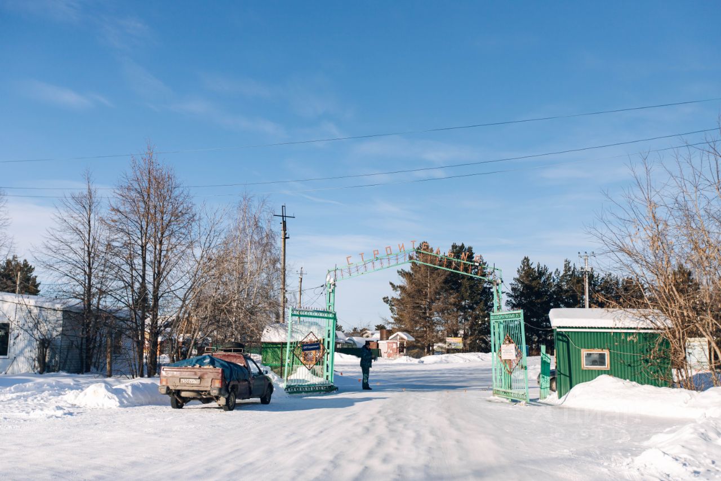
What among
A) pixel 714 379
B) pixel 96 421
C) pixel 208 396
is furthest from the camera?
pixel 714 379

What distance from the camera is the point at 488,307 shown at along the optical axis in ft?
219

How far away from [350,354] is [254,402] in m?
41.8

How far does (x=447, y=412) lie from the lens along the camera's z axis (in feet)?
54.1

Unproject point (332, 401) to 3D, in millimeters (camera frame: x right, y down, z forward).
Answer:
(-926, 5350, 19672)

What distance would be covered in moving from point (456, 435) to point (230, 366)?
7185 mm

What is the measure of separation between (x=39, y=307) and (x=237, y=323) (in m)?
9.13

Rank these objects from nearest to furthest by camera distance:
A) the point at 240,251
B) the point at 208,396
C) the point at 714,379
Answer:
1. the point at 208,396
2. the point at 714,379
3. the point at 240,251

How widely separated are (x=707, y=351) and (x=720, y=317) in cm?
157

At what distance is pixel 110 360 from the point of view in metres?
25.4

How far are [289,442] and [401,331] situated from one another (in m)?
64.2

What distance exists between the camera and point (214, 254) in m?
26.6

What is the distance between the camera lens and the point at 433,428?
41.7 feet

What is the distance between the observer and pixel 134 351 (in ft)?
83.8

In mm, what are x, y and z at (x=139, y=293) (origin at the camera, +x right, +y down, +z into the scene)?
(-8823, 2113, 23641)

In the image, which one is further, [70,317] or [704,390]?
[70,317]

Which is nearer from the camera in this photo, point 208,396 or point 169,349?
point 208,396

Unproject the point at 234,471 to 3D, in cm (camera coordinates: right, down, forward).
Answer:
(-162, 297, 761)

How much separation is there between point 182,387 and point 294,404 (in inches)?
180

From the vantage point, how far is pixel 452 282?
66.4m

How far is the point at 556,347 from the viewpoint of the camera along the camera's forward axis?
21750 mm

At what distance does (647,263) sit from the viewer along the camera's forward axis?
19.7 m

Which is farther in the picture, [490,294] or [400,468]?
[490,294]
